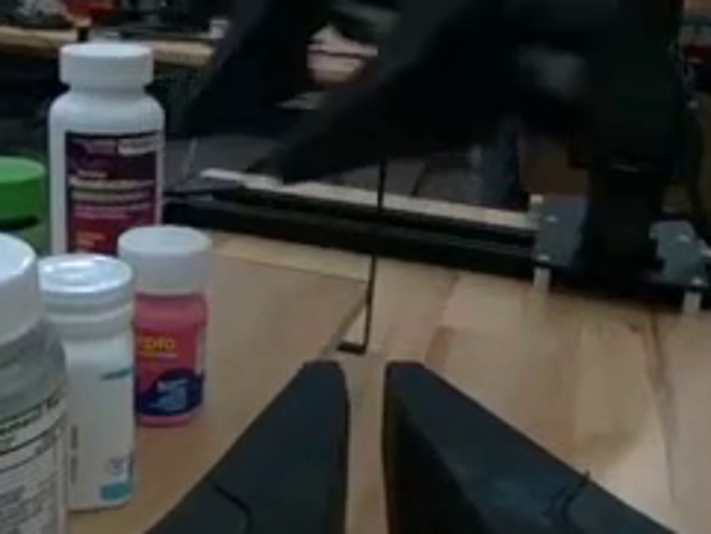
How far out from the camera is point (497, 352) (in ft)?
2.034

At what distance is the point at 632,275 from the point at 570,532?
0.684 metres

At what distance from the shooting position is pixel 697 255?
75.4 cm

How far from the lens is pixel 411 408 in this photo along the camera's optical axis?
9.4cm

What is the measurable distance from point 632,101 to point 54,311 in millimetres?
470

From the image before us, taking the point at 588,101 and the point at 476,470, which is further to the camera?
the point at 588,101

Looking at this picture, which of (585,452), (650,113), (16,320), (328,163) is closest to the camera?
(16,320)

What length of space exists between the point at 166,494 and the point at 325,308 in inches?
7.84

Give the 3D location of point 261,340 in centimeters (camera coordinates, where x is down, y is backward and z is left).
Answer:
(3.9, -50.4, 5.1)

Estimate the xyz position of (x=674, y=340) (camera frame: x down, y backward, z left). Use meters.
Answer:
(0.050, -0.662, -0.214)

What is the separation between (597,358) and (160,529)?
1.915 feet

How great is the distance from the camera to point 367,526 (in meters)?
0.408

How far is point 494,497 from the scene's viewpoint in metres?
0.075

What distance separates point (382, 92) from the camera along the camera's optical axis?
30.0 cm

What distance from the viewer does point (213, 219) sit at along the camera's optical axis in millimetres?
810

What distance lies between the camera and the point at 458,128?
32.2 cm

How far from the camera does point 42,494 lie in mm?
260

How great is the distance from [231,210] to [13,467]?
1.865 feet

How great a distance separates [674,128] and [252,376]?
374 mm

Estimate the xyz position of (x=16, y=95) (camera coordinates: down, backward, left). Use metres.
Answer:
(-0.528, -2.871, 1.050)

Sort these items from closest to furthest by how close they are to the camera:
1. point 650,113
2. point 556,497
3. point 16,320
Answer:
point 556,497, point 16,320, point 650,113

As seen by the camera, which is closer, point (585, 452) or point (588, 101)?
point (588, 101)
